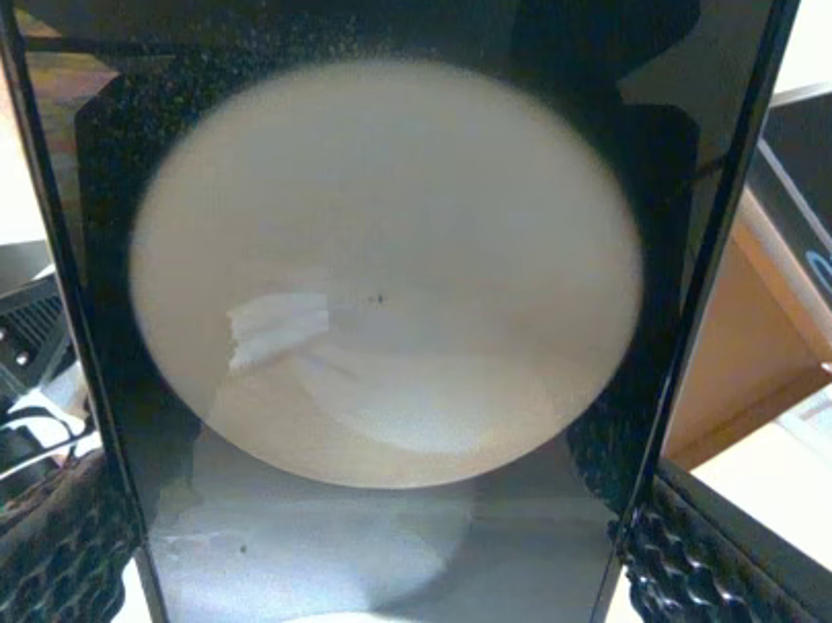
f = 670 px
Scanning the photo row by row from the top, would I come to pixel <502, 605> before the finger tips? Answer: no
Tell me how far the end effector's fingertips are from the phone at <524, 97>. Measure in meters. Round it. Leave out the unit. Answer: 0.06
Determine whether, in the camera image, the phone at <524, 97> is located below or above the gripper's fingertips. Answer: above
